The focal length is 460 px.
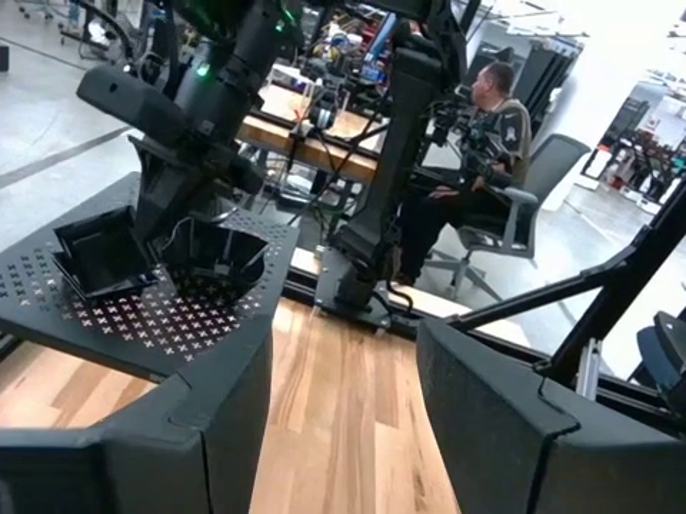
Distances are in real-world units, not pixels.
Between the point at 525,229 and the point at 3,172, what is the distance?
8.909ft

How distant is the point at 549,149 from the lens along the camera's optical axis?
103.21 inches

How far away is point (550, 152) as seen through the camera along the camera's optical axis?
2.611 meters

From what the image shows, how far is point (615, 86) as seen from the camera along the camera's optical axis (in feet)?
14.303

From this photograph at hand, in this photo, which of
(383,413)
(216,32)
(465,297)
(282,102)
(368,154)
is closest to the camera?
(216,32)

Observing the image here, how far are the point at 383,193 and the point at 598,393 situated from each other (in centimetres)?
50.1

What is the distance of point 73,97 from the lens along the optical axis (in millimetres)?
3682

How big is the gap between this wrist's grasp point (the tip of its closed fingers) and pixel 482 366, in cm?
3.5

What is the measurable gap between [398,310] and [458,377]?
70.6 cm

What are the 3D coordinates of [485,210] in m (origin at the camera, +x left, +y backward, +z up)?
(-0.636, -2.136, 0.209)

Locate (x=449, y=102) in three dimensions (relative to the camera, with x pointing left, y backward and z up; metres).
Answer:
(-0.132, -0.591, 0.194)

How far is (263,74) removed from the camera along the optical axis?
359 millimetres

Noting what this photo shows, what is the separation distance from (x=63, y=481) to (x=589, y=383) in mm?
814

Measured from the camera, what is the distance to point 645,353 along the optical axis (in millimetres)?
2020

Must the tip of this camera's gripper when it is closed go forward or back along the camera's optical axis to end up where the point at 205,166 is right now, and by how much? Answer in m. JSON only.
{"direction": "forward", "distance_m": 0.239}

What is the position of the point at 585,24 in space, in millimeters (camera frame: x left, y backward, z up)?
(-2138, -4235, 2058)

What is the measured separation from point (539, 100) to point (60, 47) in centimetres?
475.8

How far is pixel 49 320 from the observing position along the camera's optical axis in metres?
0.314

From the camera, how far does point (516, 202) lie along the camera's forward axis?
2117 mm

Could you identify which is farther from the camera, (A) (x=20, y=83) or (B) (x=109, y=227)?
(A) (x=20, y=83)

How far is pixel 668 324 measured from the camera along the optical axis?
2102 millimetres

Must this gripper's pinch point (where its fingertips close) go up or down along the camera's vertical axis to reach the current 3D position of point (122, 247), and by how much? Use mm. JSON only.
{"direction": "up", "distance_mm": 28}

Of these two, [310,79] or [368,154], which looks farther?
[310,79]

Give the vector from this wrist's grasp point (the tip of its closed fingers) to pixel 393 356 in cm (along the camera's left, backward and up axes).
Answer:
(-7.3, -59.8, -13.1)

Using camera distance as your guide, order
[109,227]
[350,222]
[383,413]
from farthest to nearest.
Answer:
1. [350,222]
2. [383,413]
3. [109,227]

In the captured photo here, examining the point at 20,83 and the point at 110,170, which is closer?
the point at 110,170

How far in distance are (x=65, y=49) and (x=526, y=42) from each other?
4.546 meters
